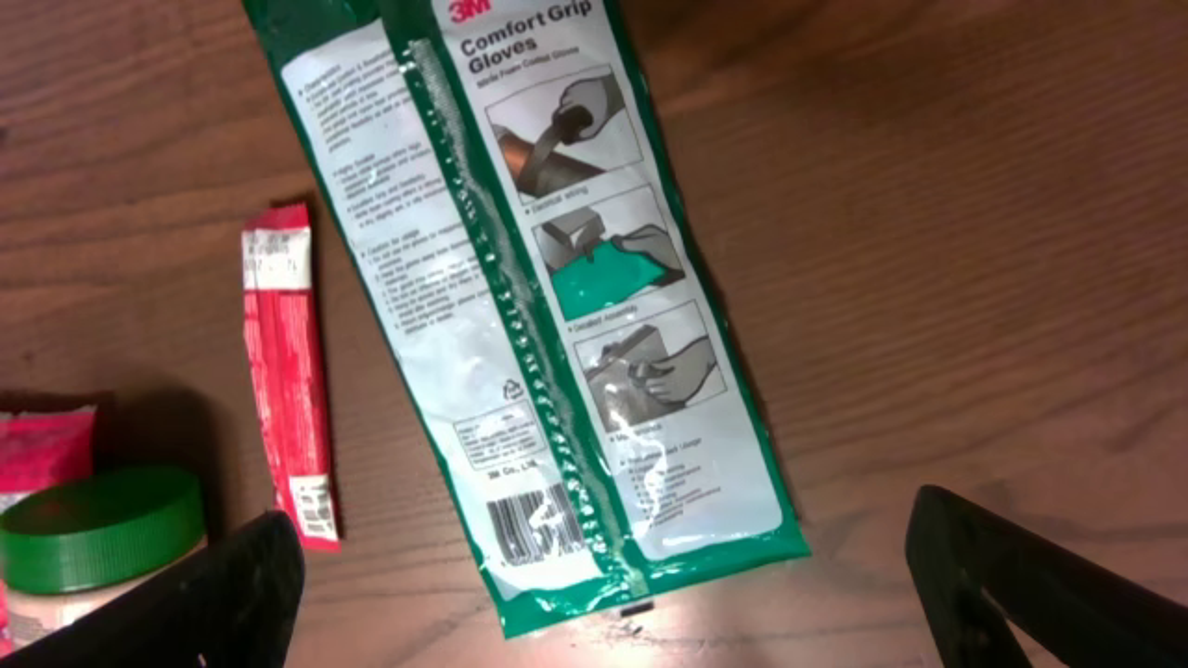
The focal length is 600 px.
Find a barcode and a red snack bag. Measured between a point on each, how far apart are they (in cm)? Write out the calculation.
Barcode: pixel (539, 531), depth ~ 25.4 cm
Red snack bag: pixel (279, 234), depth ~ 24.5 cm
Difference in the image plane ~ 16.3 cm
Depth difference = 25.4 - 24.5 = 0.9 cm
Total distance = sqrt(difference in the image plane**2 + depth difference**2) = sqrt(16.3**2 + 0.9**2) = 16.3 cm
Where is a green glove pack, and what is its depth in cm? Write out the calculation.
Location: (468, 102)
Edges: (382, 329), (683, 221)
Apparent size = sqrt((683 - 382)**2 + (329 - 221)**2) = 320 px
Actual size ~ 12.9 cm
Distance from the camera = focal length * actual size / apparent size = 600 * 12.9 / 320 = 24.2 cm
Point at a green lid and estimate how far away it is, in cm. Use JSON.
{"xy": [104, 527], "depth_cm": 22.8}
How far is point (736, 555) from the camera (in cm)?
25.0
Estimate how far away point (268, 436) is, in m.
0.260
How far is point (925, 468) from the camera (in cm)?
25.1
